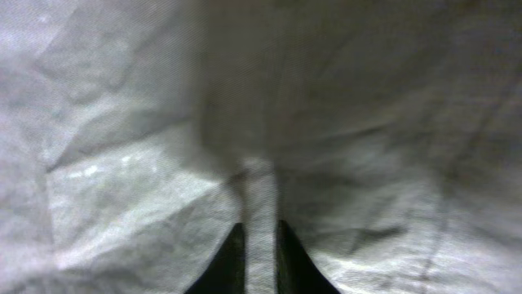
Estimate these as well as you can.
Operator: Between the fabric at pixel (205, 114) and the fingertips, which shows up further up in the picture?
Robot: The fabric at pixel (205, 114)
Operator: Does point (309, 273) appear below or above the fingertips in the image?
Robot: Below
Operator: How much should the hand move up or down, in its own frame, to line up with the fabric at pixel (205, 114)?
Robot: Up: 1.6 inches
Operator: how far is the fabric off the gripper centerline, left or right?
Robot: Left: 0.8 inches
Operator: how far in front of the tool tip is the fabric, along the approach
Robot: 0.8 inches
